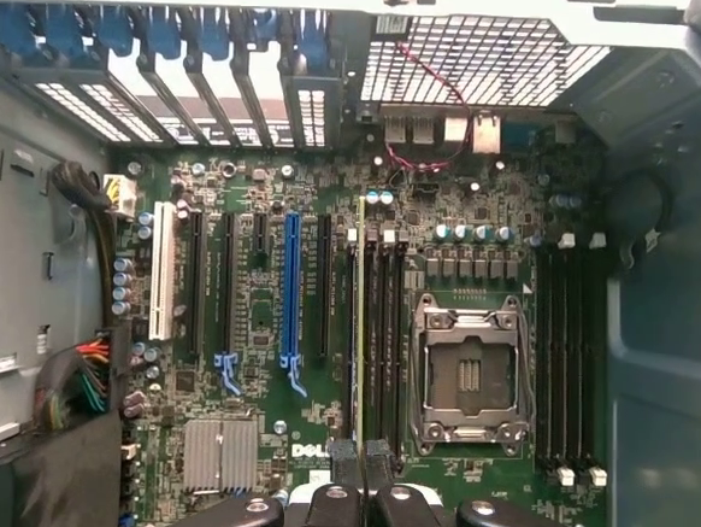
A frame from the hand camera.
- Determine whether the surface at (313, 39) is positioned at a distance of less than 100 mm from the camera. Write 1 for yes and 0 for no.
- 0
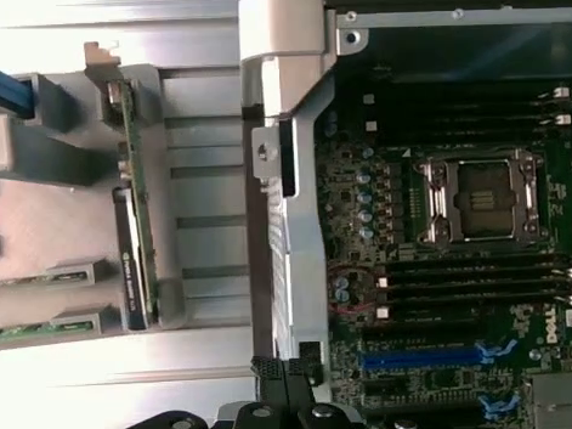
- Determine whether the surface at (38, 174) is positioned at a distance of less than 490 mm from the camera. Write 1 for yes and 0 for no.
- 1
